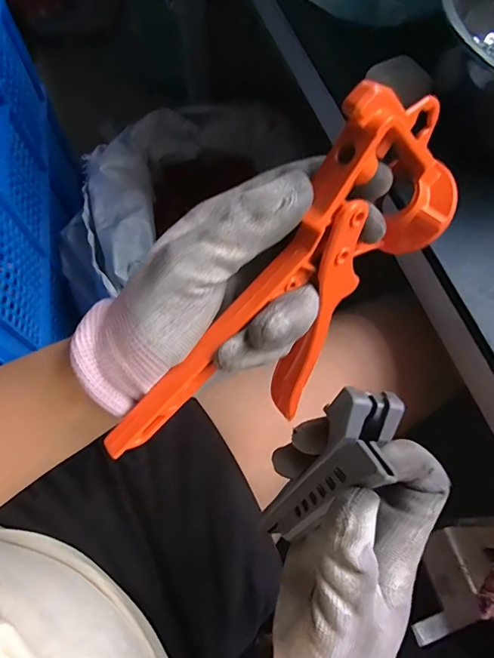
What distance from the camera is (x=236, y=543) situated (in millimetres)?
325

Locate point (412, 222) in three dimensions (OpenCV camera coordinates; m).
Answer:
(0.078, -0.050, 0.207)

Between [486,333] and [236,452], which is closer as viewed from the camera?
[486,333]

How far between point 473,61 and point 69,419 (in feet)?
1.117

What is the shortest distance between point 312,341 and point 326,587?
113mm

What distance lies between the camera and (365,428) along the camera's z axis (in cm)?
19.4

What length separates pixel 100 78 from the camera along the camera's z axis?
120.0cm

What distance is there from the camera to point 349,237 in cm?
18.8

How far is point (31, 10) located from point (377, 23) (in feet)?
3.651

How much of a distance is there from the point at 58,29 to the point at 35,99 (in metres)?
0.674

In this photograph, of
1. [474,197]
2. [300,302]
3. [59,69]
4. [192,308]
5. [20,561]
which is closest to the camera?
[192,308]

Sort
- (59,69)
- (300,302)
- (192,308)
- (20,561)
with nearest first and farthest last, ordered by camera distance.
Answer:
(192,308)
(300,302)
(20,561)
(59,69)

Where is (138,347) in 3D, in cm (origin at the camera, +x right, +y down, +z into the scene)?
(-4.4, 0.8, 17.9)

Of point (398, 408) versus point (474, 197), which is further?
point (474, 197)

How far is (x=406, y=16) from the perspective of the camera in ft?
1.217

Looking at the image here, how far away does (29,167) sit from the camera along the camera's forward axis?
0.607m

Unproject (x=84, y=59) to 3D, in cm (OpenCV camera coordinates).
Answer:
(-44.4, -73.8, 119.9)

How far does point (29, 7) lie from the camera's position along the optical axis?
1.094m

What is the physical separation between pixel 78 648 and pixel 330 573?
15.5cm

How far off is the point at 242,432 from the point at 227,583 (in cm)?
11.2

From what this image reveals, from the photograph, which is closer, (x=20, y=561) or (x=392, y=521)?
(x=392, y=521)

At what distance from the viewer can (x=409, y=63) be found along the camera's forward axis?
339mm

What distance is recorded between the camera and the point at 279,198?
16.7cm
